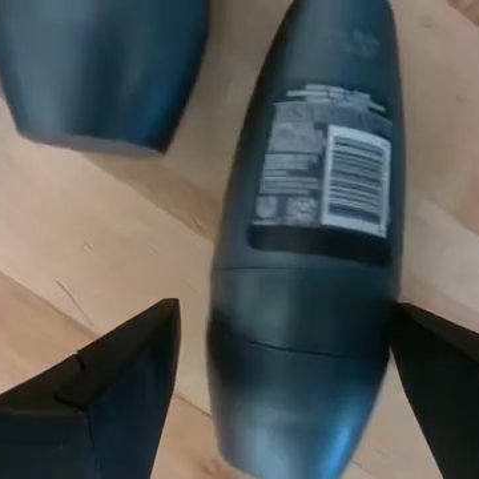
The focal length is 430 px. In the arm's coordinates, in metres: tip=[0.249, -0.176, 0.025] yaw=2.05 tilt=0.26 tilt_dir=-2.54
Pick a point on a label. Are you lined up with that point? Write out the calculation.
Label: at (327, 157)
Going straight down, the gripper lands at: (286, 318)
Error right in the image ≈ 0.008 m
Error up in the image ≈ 0.039 m
Image right, in the arm's axes = (cos(yaw), sin(yaw)) = (cos(2.05), sin(2.05)) = (-0.461, 0.887)
Image up, in the arm's axes = (-sin(yaw), cos(yaw)) = (-0.887, -0.461)
Move = error right × image right + error up × image up = 0.008 × (-0.461, 0.887) + 0.039 × (-0.887, -0.461) = (-0.038, -0.011) m
Target = tip + move = (0.249, -0.176) + (-0.038, -0.011) = (0.211, -0.187) m
Distance to move = √((-0.038)² + (-0.011)²) = 0.040 m
Lined up (within 0.02 m)? 0.040 ≥ 0.02, so no
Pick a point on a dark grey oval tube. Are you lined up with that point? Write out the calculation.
Dark grey oval tube: at (100, 57)
Going straight down, the gripper lands at: (286, 318)
Error right in the image ≈ -0.035 m
Error up in the image ≈ 0.056 m
Image right, in the arm's axes = (cos(yaw), sin(yaw)) = (cos(2.05), sin(2.05)) = (-0.461, 0.887)
Image up, in the arm's axes = (-sin(yaw), cos(yaw)) = (-0.887, -0.461)
Move = error right × image right + error up × image up = -0.035 × (-0.461, 0.887) + 0.056 × (-0.887, -0.461) = (-0.034, -0.057) m
Target = tip + move = (0.249, -0.176) + (-0.034, -0.057) = (0.215, -0.233) m
Distance to move = √((-0.034)² + (-0.057)²) = 0.066 m
Lined up (within 0.02 m)? 0.066 ≥ 0.02, so no
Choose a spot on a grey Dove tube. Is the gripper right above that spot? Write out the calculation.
Grey Dove tube: at (310, 241)
Going straight down, the gripper lands at: (286, 318)
Error right in the image ≈ 0.004 m
Error up in the image ≈ 0.021 m
Image right, in the arm's axes = (cos(yaw), sin(yaw)) = (cos(2.05), sin(2.05)) = (-0.461, 0.887)
Image up, in the arm's axes = (-sin(yaw), cos(yaw)) = (-0.887, -0.461)
Move = error right × image right + error up × image up = 0.004 × (-0.461, 0.887) + 0.021 × (-0.887, -0.461) = (-0.020, -0.006) m
Target = tip + move = (0.249, -0.176) + (-0.020, -0.006) = (0.229, -0.182) m
Distance to move = √((-0.020)² + (-0.006)²) = 0.021 m
Lined up (within 0.02 m)? 0.021 ≥ 0.02, so no
